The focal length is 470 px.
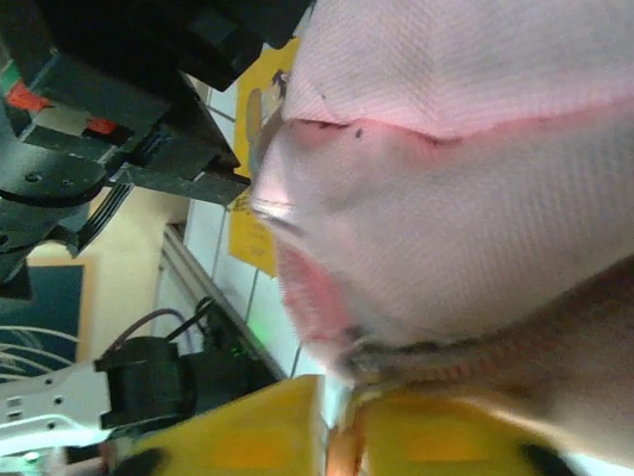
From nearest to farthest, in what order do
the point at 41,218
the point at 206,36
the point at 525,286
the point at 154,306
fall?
1. the point at 525,286
2. the point at 206,36
3. the point at 41,218
4. the point at 154,306

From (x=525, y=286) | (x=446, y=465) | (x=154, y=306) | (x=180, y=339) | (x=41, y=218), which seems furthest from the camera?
(x=154, y=306)

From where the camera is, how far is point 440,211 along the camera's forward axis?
90 mm

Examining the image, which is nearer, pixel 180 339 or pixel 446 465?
pixel 446 465

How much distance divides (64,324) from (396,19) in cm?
75.0

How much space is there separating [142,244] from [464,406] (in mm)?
718

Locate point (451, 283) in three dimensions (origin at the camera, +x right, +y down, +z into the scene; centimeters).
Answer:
(2.6, 0.9, 9.1)

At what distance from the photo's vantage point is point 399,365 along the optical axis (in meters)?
0.100

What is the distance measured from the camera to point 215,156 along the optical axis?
0.110 meters

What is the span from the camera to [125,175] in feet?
0.327

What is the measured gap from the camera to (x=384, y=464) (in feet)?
0.214

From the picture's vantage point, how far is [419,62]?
0.267ft

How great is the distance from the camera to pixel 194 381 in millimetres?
455

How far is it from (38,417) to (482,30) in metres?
0.423

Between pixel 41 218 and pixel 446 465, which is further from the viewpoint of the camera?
pixel 41 218

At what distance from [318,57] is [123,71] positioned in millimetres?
38

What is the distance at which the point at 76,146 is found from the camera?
91mm

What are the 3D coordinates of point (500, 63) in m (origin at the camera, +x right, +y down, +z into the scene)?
(0.029, -0.028, 0.072)

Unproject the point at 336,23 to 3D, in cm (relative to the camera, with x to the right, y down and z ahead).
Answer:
(0.4, -4.3, 9.2)

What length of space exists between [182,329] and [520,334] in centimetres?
55.1

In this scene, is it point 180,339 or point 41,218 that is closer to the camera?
point 41,218

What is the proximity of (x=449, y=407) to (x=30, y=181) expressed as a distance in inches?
4.45

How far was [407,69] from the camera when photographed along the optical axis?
83 mm
